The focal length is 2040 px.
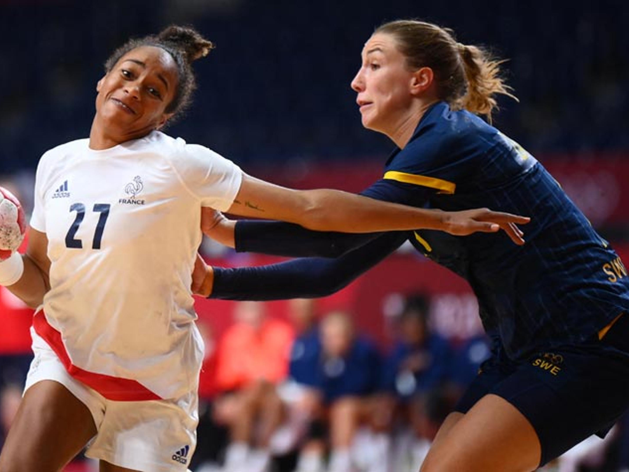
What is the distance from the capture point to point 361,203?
6.71 metres

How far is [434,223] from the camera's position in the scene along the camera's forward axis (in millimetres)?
6572

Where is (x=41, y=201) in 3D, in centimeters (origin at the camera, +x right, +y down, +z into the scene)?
(-95, -12, 706)

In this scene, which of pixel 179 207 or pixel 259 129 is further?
pixel 259 129

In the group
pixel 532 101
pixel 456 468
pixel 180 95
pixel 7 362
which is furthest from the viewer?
pixel 532 101

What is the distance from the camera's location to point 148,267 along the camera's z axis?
21.7 ft

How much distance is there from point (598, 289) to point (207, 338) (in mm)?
10337

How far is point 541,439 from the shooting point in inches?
242

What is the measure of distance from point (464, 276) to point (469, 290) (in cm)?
828

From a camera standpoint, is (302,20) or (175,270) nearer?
(175,270)

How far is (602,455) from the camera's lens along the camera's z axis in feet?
44.6

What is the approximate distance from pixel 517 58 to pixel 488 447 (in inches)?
592

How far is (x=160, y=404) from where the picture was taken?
685 centimetres

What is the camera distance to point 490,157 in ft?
21.7

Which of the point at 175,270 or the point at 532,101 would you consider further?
the point at 532,101

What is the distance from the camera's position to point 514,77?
2031cm

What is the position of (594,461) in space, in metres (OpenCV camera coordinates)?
(1.87, 1.51, 13.61)

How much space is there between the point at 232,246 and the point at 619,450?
21.9ft

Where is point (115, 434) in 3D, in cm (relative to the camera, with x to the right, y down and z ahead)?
(-67, 67, 682)

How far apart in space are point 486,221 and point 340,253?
33.9 inches

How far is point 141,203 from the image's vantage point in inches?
261

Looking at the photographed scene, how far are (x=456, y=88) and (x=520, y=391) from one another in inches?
62.0

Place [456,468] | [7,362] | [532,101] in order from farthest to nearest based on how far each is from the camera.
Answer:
[532,101], [7,362], [456,468]
